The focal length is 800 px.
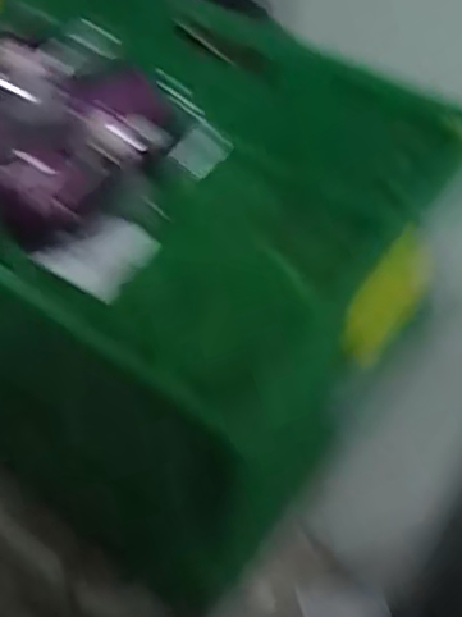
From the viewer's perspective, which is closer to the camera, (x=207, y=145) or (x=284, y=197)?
(x=207, y=145)

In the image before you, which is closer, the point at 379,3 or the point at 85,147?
the point at 85,147

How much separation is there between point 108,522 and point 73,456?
70mm

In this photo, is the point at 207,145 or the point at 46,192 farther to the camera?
the point at 207,145

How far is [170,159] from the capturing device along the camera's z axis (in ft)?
2.944

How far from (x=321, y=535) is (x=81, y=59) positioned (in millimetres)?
833

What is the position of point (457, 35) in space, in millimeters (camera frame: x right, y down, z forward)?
(294, -355, 1023)

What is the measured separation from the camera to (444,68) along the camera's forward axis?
41.63 inches

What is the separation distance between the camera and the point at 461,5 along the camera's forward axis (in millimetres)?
988

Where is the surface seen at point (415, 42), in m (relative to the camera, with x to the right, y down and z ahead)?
(0.242, -0.348, 1.030)

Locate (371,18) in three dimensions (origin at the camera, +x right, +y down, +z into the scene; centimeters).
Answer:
(18.3, -37.5, 101.2)

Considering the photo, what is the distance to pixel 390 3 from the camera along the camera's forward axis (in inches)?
39.25

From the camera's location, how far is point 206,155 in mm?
897

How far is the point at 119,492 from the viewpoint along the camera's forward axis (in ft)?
2.500

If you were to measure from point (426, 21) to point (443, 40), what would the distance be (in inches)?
1.48

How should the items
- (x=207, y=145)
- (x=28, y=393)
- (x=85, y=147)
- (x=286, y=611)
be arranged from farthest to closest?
1. (x=286, y=611)
2. (x=207, y=145)
3. (x=85, y=147)
4. (x=28, y=393)

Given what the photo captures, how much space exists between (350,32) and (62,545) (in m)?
0.708

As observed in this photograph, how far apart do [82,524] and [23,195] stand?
1.052 ft

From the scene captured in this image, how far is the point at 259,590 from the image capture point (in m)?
1.403

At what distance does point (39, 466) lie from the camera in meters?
0.766

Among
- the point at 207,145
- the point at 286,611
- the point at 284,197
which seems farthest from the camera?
the point at 286,611

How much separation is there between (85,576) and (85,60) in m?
0.534

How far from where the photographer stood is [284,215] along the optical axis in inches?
39.65
